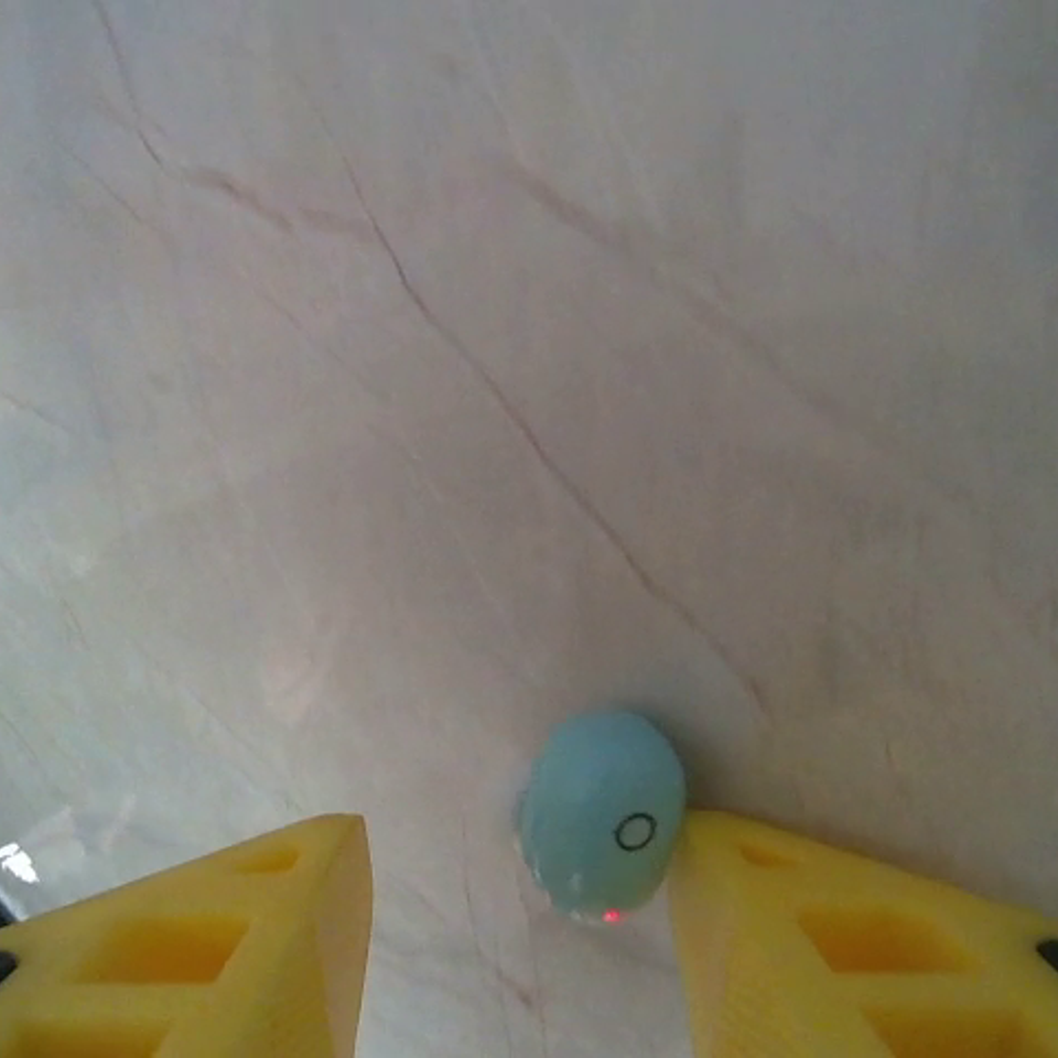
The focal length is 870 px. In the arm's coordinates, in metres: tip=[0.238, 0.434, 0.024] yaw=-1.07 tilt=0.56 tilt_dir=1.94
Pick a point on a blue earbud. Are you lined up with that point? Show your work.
Blue earbud: pixel (605, 799)
Where the gripper would land: (517, 858)
Offset right in the picture ≈ 0.009 m
Offset up in the picture ≈ 0.011 m
Picture right, in the arm's axes = (cos(yaw), sin(yaw)) = (cos(-1.07), sin(-1.07)) = (0.480, -0.877)
Picture up, in the arm's axes = (-sin(yaw), cos(yaw)) = (0.877, 0.480)
Move = offset right × picture right + offset up × picture up = 0.009 × (0.480, -0.877) + 0.011 × (0.877, 0.480) = (0.014, -0.003) m
Goal = tip + move = (0.238, 0.434) + (0.014, -0.003) = (0.252, 0.431) m
Distance to move = √(0.014² + (-0.003)²) = 0.014 m
Lined up (within 0.02 m)? 0.014 < 0.02, so yes
